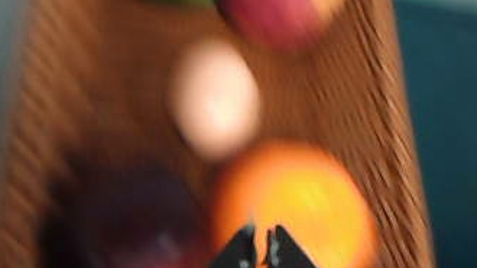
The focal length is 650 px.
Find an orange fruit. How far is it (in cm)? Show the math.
Pixel: (292, 184)
Endpoints: (220, 179), (376, 241)
Span in the image = √((376 - 220)² + (241 - 179)²) = 168 px
True span ≈ 8.0 cm
Depth = focal length · true span / span in the image = 650 · 8.0 / 168 = 31.0 cm
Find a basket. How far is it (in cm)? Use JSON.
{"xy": [99, 47], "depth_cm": 36.6}
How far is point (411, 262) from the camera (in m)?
0.317
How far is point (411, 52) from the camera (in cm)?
46.1
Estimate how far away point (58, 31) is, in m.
0.309
